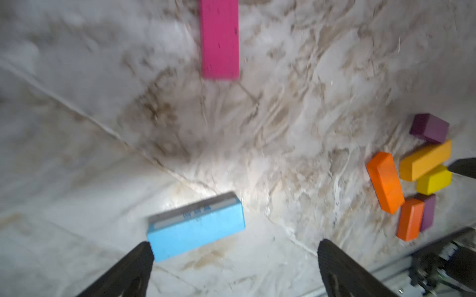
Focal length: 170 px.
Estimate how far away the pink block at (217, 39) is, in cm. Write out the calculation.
Physical size ≈ 2.9 cm
Edges: (201, 40), (238, 39)
Size in the image = √((238 - 201)² + (40 - 39)²) = 37 px
Depth = focal length × physical size / size in the image = 170 × 2.9 / 37 = 13.3 cm
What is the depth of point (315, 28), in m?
0.17
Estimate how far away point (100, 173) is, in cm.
13.2
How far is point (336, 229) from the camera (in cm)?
23.1
